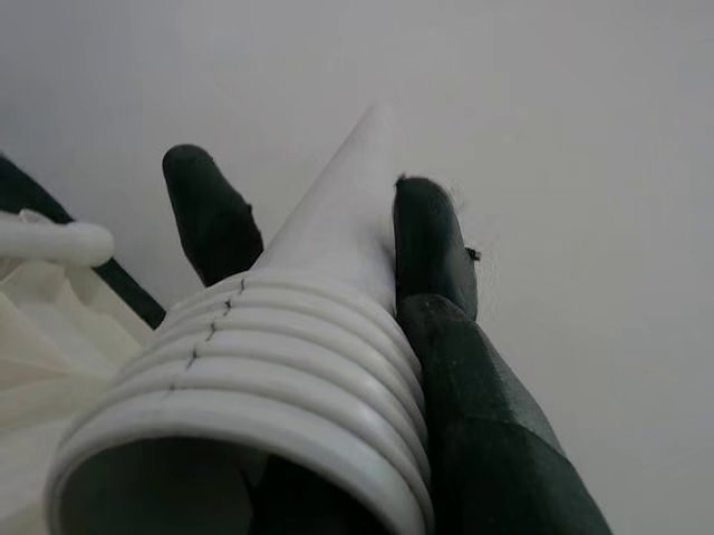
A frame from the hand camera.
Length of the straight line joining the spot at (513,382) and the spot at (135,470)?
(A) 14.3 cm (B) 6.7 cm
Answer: B
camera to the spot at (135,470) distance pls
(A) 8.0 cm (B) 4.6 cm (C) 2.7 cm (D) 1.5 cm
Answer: A
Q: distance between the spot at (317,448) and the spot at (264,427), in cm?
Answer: 0.8 cm
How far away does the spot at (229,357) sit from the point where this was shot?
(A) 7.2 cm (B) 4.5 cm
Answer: A
